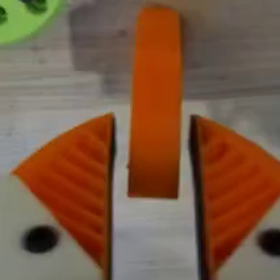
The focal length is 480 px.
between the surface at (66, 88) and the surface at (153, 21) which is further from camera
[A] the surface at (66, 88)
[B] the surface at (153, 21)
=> [A] the surface at (66, 88)
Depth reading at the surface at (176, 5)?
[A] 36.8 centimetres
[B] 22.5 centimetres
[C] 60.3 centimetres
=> [B] 22.5 centimetres
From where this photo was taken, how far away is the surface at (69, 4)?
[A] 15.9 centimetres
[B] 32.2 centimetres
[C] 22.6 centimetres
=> [C] 22.6 centimetres
